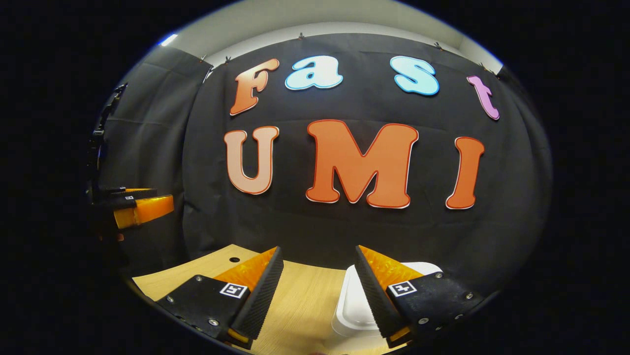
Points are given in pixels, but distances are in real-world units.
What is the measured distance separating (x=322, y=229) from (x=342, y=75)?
2.112 ft

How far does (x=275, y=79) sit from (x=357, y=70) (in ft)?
1.085

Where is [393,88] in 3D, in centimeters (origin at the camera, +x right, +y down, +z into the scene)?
(25.9, -35.3, 38.7)

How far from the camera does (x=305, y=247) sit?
2.023 feet

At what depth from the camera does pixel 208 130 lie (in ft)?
2.035

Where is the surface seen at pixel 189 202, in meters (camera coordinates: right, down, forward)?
(-0.649, 0.113, 0.608)

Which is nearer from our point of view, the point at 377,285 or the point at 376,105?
the point at 377,285

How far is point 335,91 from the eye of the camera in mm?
451

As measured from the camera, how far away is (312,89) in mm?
474

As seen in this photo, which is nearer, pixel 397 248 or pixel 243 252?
pixel 397 248

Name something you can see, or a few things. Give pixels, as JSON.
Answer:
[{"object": "bin", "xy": [355, 310]}, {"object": "desktop", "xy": [295, 306]}]

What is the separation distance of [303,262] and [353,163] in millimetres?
539

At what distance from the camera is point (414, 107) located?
1.246 feet

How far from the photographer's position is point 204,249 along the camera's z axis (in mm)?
635

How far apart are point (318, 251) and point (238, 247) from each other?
49.2 cm

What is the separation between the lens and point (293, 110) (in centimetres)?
51.0

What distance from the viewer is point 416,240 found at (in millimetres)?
464
